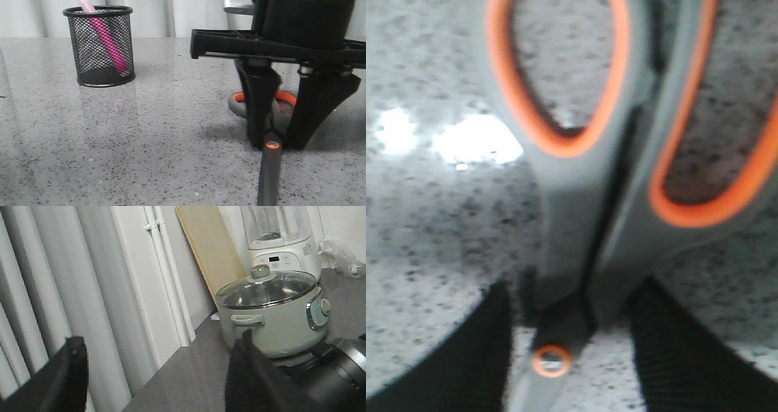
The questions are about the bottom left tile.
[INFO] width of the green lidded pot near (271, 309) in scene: 0.24 meters
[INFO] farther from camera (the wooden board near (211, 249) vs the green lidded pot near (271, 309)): the wooden board
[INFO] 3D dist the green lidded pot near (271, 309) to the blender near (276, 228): 0.48 meters
